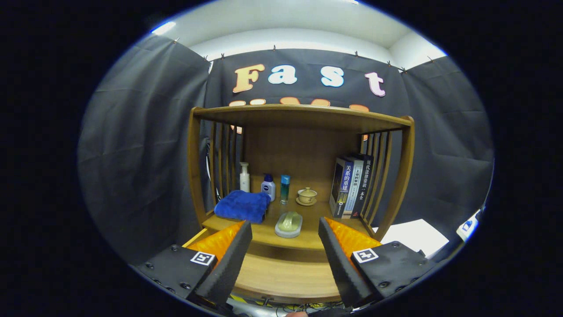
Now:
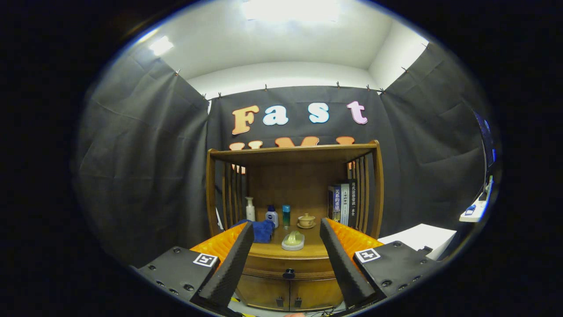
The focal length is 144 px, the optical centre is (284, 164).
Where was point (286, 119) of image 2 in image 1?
[294, 79]
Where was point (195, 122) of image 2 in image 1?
[193, 82]
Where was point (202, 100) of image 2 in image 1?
[203, 61]
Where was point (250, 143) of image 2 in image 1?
[251, 101]
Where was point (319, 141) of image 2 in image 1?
[330, 105]
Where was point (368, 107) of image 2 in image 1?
[387, 81]
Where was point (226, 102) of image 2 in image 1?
[229, 62]
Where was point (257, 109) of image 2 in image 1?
[262, 68]
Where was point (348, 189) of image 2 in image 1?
[361, 168]
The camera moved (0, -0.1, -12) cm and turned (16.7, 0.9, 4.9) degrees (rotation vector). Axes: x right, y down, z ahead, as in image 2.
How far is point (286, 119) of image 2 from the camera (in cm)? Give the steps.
In image 1: (294, 79)
Lens distortion: too large to triangulate
Depth ≈ 128.2 cm
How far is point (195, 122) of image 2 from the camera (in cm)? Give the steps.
In image 1: (193, 82)
Lens distortion: too large to triangulate
Depth ≈ 121.8 cm
